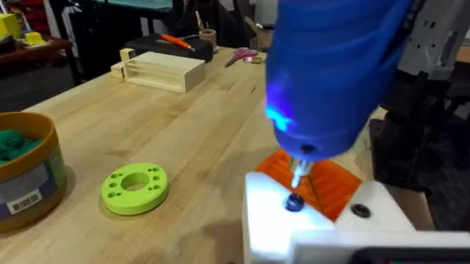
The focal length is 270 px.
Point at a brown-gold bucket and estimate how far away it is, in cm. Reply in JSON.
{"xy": [26, 176], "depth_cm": 29.7}
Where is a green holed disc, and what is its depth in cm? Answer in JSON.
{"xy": [135, 186], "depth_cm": 38.7}
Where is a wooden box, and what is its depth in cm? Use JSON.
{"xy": [158, 70], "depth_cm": 68.5}
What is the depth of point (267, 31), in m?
1.499
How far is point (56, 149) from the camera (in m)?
0.336
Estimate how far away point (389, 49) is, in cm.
7.9
